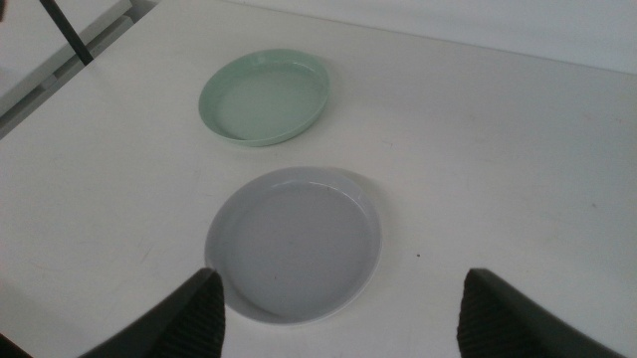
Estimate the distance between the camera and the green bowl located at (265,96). The scene depth at the green bowl located at (265,96) is 63.2 centimeters.
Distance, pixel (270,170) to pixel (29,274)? Measured point to point, pixel (270,170) and pixel (29,274) are 29.9 centimeters apart.
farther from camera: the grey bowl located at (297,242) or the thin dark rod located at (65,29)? Of the grey bowl located at (297,242) and the thin dark rod located at (65,29), the one farther from the camera is the thin dark rod.
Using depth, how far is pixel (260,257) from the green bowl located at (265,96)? The direct distance between pixel (260,257) and the green bowl located at (265,96) works out to 25.5 centimeters.
